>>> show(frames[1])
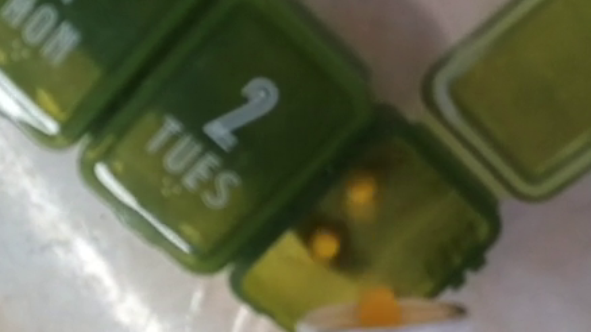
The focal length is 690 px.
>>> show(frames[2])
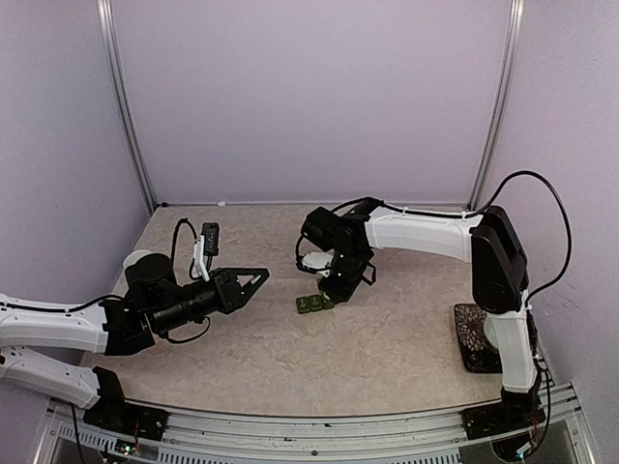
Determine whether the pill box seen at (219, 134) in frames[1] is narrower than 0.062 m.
Yes.
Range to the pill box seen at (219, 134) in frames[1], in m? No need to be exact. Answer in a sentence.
Along the camera's viewing axis, the pill box seen at (219, 134) in frames[1] is 0.10 m out.
